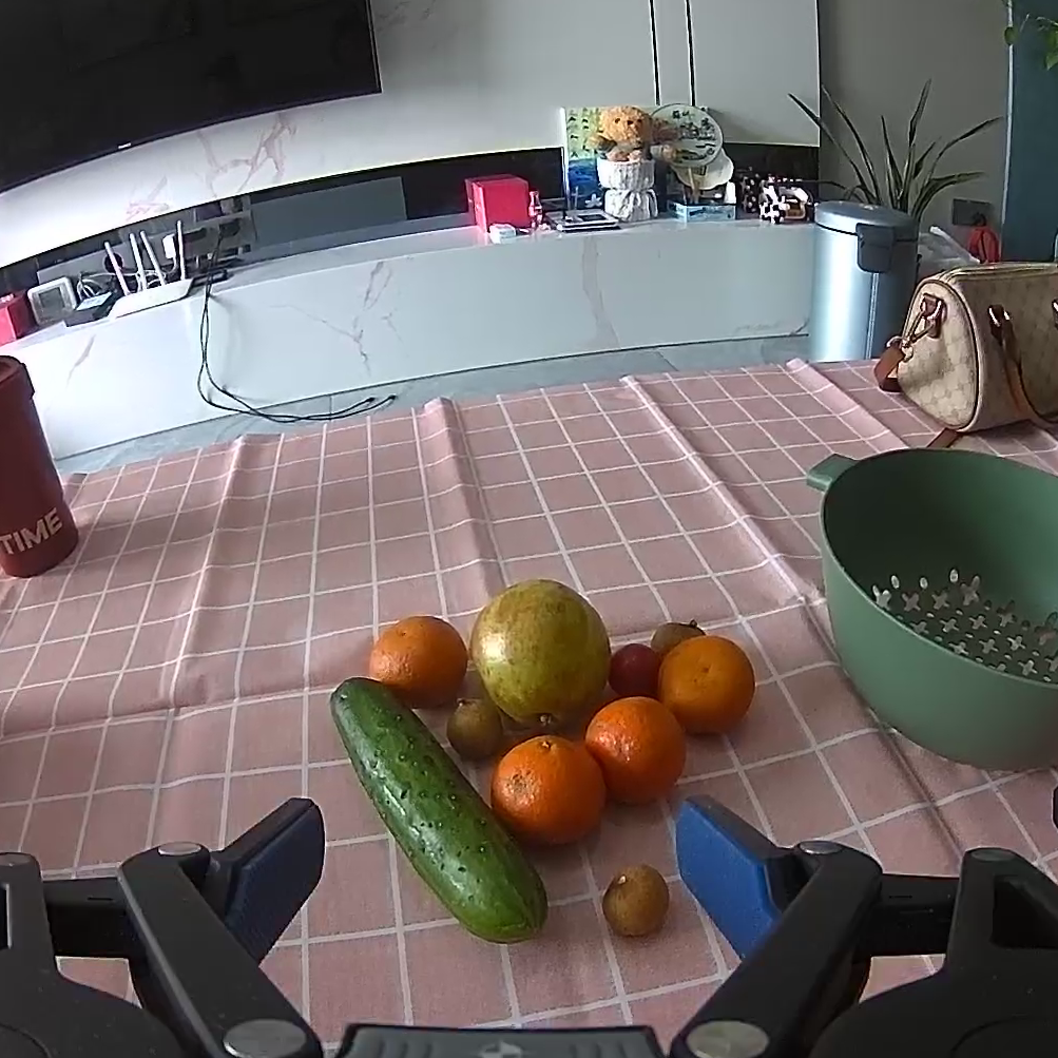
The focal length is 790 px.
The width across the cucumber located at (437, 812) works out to 3.7cm.
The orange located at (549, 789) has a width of 4.4cm.
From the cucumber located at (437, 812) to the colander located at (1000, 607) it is 33.6cm.
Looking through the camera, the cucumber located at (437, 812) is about 28.5cm away.
